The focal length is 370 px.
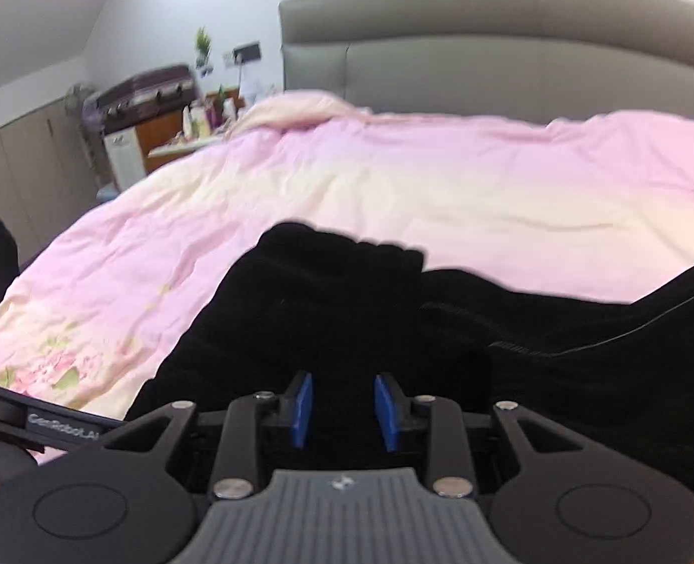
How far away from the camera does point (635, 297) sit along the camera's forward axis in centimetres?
26.5

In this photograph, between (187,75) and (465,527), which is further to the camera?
(187,75)

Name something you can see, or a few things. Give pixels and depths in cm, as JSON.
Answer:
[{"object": "cluttered wooden side cabinet", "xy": [173, 129], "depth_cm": 177.9}, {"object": "grey padded headboard", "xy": [523, 49], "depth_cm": 83.2}]

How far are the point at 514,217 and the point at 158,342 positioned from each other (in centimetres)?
41.3

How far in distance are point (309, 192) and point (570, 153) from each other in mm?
493

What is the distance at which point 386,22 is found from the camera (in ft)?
3.444

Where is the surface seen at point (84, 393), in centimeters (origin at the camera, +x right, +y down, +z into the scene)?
(-24.2, 10.1, 26.7)

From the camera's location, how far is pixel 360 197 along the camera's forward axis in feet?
1.636

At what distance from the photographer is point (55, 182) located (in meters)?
2.434

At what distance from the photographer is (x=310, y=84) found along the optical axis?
4.196 ft

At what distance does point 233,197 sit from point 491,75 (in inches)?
32.78

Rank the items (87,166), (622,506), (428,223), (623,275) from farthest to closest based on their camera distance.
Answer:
(87,166) > (428,223) > (623,275) > (622,506)

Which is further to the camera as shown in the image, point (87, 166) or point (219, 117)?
point (87, 166)

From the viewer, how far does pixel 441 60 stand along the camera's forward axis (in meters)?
0.982

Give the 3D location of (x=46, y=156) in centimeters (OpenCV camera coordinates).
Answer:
(-260.5, -110.8, 229.0)

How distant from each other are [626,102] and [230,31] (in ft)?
5.923

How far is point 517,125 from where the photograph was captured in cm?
69.2

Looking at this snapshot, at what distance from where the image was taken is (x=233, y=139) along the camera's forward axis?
0.919m
